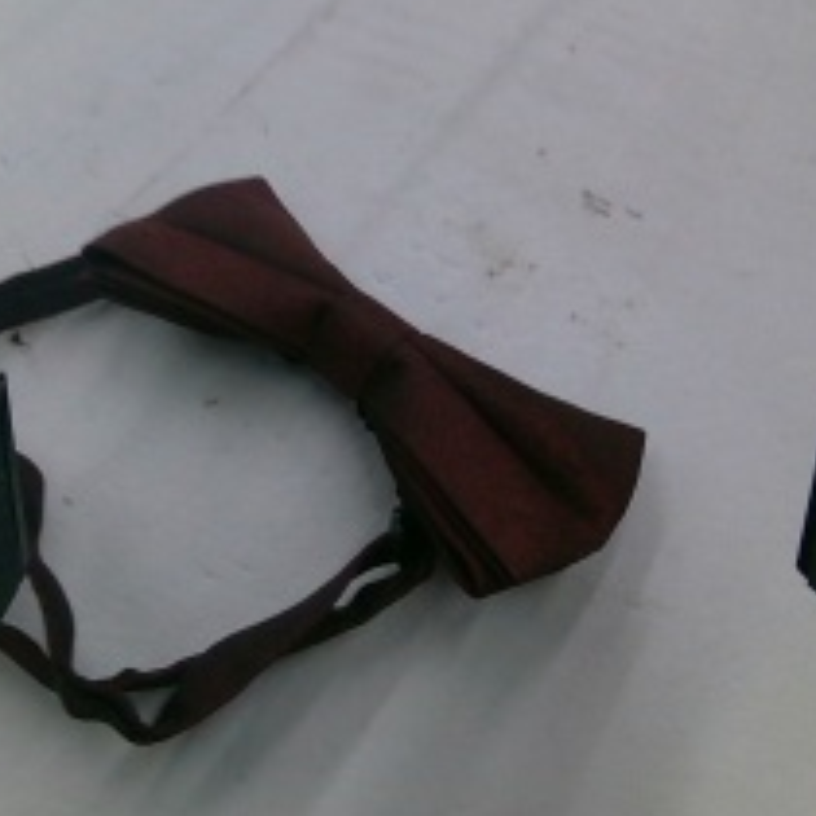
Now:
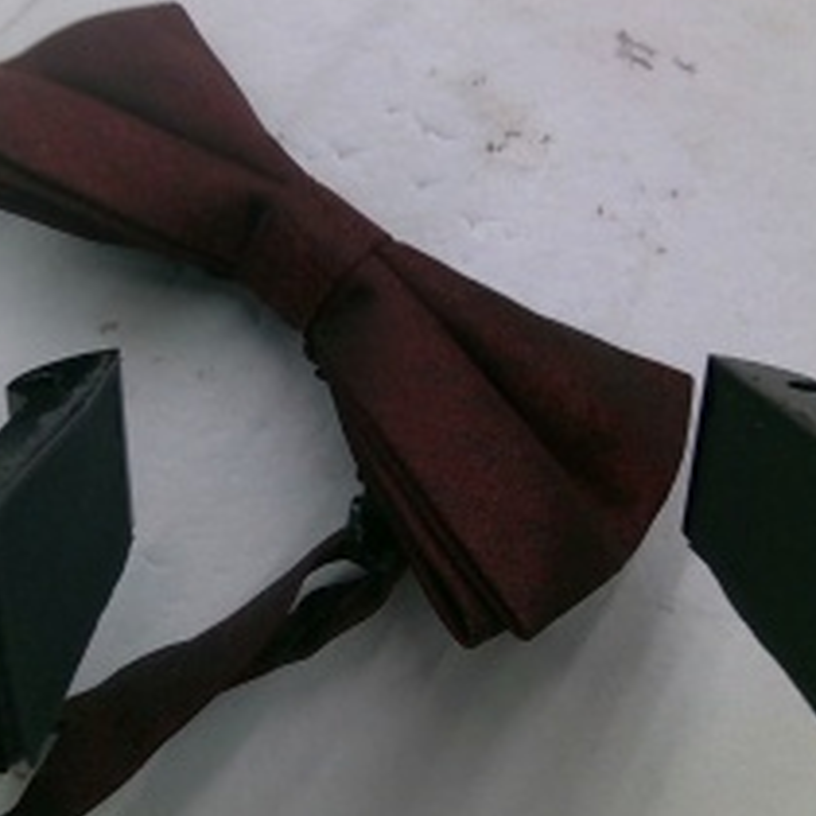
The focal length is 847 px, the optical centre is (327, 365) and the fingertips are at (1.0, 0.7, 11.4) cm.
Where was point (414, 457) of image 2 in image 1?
[435, 468]
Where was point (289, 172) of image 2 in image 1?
[344, 287]
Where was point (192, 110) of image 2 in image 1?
[274, 246]
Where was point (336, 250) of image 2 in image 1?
[379, 338]
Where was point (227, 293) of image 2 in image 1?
[301, 375]
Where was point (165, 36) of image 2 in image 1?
[253, 198]
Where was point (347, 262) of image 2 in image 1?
[387, 345]
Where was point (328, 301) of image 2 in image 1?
[373, 373]
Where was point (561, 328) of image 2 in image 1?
[543, 395]
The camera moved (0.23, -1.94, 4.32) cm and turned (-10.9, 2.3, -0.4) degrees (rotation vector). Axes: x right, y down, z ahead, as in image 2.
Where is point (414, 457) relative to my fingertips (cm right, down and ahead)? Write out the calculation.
Match in image 1: (435, 468)
Lens distortion: small
Corrected for the turn = (435, 468) rotated by (10.9, -2.3, 0.4) degrees = (400, 307)
Shift in y = 307 − 457 = -150 px
Pixels from centre = 307 − 365 = -58 px
Depth = (focal length × move down − pixels from centre × move ahead) / shift = (847 × (-1.94) − (-58) × 4.32) / (-150) = (-1643.18 − (-250.56)) / (-150) = -1392.62 / (-150) = 9.3 cm
Right of the camera = (x − centre x) × depth / focal length = (414 − 327) × 9.3 / 847 = 1.0 cm
Down from the camera = (y − centre y) × depth / focal length = (457 − 365) × 9.3 / 847 = 1.0 cm
Offset = (right, down, depth) − fingertips = (1.0, 1.0, 9.3) − (1.0, 0.7, 11.4) = (0.0, 0.3, -2.1) cm
Between the fingers? yes
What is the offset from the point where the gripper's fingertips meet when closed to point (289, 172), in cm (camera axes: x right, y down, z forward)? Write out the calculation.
Match in image 1: (344, 287)
Lens distortion: small
Corrected for the turn = (344, 287) rotated by (10.9, -2.3, 0.4) degrees = (311, 120)
Shift in y = 120 − 172 = -52 px
Pixels from centre = 120 − 365 = -245 px
Depth = (focal length × move down − pixels from centre × move ahead) / shift = (847 × (-1.94) − (-245) × 4.32) / (-52) = (-1643.18 − (-1058.4)) / (-52) = -584.78 / (-52) = 11.2 cm
Right of the camera = (x − centre x) × depth / focal length = (289 − 327) × 11.2 / 847 = -0.5 cm
Down from the camera = (y − centre y) × depth / focal length = (172 − 365) × 11.2 / 847 = -2.6 cm
Offset = (right, down, depth) − fingertips = (-0.5, -2.6, 11.2) − (1.0, 0.7, 11.4) = (-1.5, -3.3, -0.2) cm
Between the fingers? no
